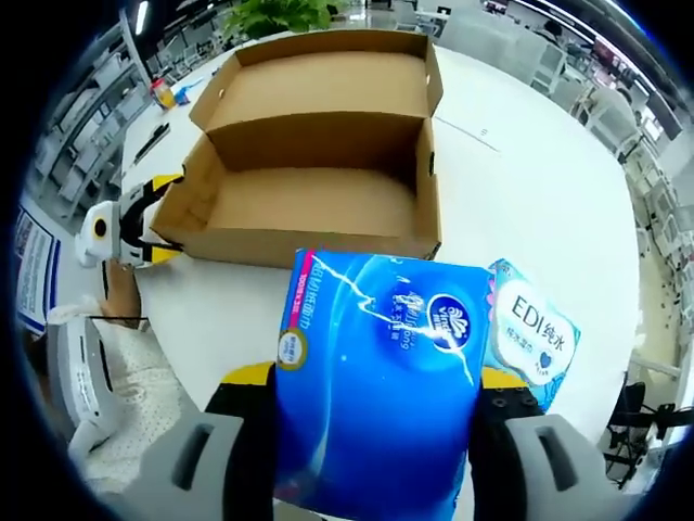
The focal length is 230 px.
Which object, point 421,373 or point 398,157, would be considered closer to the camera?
point 421,373

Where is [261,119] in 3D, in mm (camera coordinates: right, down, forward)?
(-122, -171, 210)

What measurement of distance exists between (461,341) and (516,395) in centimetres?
3.9

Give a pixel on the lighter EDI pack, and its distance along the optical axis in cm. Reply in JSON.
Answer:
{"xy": [534, 342], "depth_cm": 14.7}

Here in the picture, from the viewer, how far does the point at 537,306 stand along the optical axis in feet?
0.523

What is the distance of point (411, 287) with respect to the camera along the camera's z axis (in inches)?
3.21

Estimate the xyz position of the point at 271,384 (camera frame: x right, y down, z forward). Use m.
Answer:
(-0.039, 0.051, 0.081)

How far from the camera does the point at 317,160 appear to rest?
0.905 feet

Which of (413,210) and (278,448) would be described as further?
(413,210)

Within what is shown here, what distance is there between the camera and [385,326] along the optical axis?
76mm

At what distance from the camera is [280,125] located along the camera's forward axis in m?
0.220

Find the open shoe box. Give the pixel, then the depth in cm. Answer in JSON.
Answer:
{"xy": [315, 185], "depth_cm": 27.8}

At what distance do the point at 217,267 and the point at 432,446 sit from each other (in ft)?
0.940

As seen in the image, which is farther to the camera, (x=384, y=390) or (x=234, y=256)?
(x=234, y=256)

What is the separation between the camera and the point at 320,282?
85mm

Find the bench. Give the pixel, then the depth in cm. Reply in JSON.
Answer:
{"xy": [521, 206], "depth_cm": 27.1}

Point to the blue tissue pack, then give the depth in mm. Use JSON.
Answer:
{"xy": [377, 402], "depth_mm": 67}

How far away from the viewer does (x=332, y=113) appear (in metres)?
0.207

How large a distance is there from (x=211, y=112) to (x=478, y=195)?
0.392 m

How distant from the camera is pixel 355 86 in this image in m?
0.210

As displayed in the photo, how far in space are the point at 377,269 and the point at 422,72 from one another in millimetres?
292
